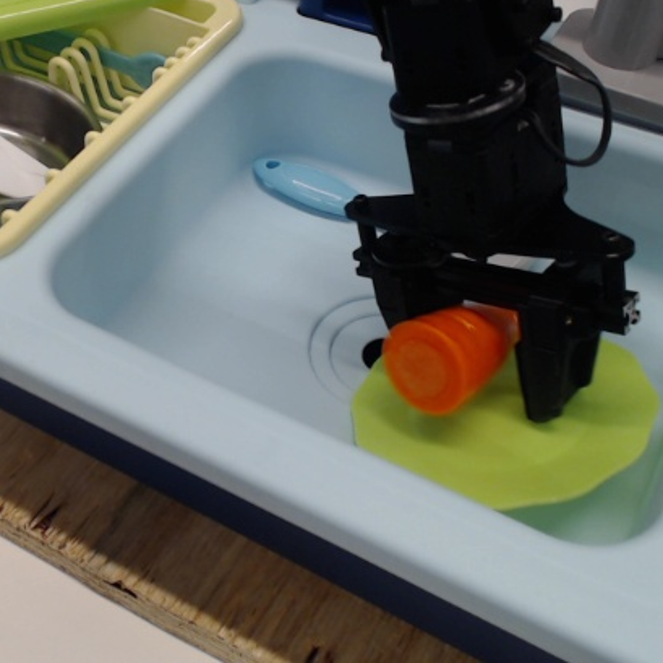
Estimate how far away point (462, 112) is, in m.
0.28
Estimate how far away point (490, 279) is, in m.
0.32
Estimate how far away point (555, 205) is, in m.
0.31
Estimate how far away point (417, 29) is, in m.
0.28
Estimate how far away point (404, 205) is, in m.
0.34
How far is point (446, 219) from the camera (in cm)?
30.9
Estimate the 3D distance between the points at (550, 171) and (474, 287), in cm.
4.4
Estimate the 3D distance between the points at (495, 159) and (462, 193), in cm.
1.4
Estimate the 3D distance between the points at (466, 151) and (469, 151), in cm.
0.1
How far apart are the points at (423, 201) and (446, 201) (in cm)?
0.9
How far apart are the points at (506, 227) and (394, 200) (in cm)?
5.1
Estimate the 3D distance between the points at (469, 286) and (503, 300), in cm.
1.3
